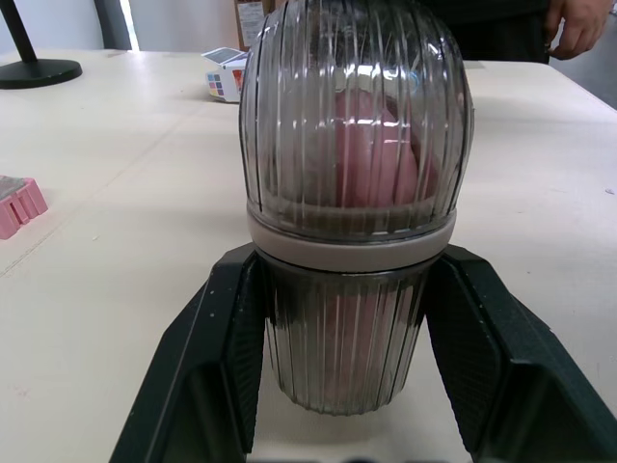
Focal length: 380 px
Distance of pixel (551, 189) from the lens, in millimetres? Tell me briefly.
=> Looking through the camera, pixel (551, 189) is about 233 mm away.
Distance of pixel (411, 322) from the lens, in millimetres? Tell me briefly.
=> Looking through the camera, pixel (411, 322) is about 88 mm away.
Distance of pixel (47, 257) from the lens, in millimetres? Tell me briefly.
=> Looking through the camera, pixel (47, 257) is about 183 mm away.
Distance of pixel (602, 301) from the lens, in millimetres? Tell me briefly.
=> Looking through the camera, pixel (602, 301) is about 155 mm away.
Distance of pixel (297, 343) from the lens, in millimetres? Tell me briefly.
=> Looking through the camera, pixel (297, 343) is about 91 mm away.
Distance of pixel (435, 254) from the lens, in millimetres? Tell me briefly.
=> Looking through the camera, pixel (435, 254) is about 76 mm away.
